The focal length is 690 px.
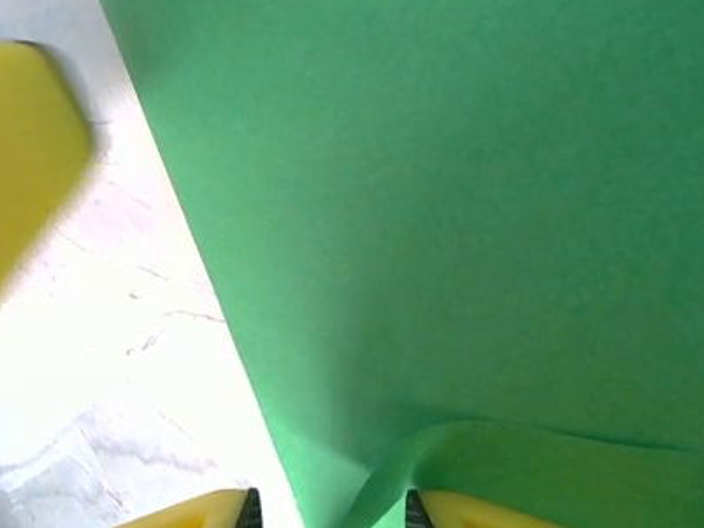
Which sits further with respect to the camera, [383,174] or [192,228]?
[192,228]

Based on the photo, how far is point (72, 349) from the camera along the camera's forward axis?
0.532ft

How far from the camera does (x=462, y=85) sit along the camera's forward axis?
0.206 ft

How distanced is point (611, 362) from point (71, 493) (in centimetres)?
20.7

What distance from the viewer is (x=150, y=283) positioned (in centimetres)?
12.1

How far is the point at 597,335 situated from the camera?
0.210 feet

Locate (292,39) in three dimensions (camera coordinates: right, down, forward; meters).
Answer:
(-0.006, -0.024, 0.074)

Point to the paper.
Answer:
(527, 139)

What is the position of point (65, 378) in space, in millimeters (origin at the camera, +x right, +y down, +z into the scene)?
(-73, 29, 174)

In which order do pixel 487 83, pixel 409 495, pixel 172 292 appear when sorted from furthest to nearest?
pixel 172 292
pixel 409 495
pixel 487 83

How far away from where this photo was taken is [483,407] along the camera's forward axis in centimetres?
7.8

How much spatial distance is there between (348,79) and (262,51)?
0.01 meters

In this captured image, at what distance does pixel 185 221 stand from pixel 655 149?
2.75 inches

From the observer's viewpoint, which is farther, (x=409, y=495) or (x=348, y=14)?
(x=409, y=495)

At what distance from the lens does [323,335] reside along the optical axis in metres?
0.09

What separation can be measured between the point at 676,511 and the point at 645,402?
0.01 metres

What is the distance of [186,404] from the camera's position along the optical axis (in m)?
0.13

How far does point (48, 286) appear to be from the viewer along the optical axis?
0.15 meters
